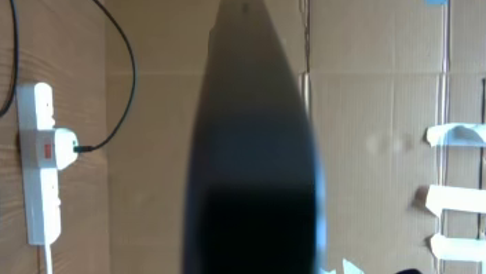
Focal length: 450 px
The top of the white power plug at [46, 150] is 5.5 centimetres above the table.
